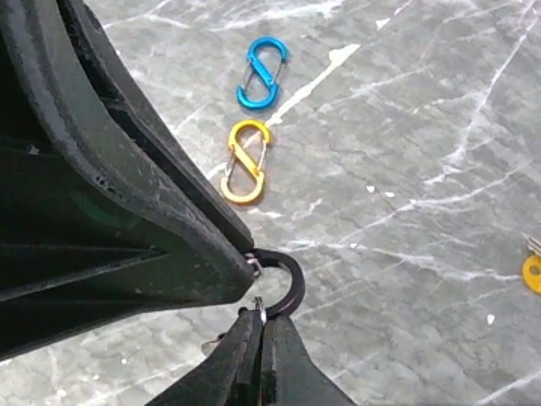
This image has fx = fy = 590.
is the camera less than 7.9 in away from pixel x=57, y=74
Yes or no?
yes
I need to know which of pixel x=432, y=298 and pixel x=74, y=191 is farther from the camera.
pixel x=432, y=298
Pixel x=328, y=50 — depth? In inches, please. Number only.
14.5
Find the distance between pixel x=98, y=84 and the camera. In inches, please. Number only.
4.3
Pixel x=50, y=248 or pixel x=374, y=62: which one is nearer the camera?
pixel x=50, y=248
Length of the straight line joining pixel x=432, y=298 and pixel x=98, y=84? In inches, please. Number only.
9.1
